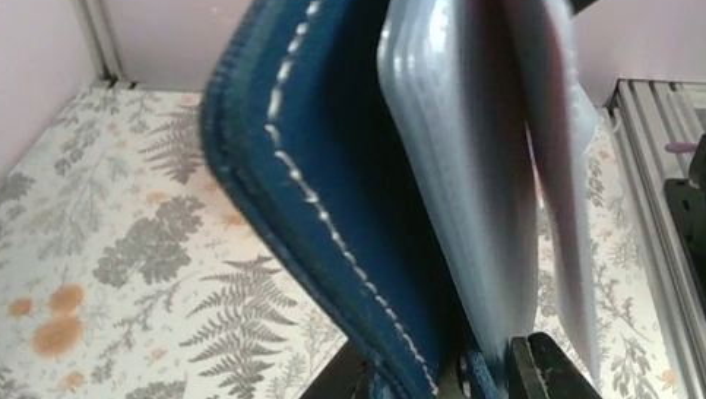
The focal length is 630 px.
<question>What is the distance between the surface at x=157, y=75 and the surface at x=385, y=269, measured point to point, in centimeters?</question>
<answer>I get 94.8 cm.</answer>
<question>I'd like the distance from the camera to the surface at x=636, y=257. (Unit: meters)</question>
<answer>Roughly 0.626 m.</answer>
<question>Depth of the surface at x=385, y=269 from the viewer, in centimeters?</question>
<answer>Maybe 6.5 cm.</answer>
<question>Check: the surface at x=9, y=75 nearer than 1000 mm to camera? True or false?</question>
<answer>True.</answer>
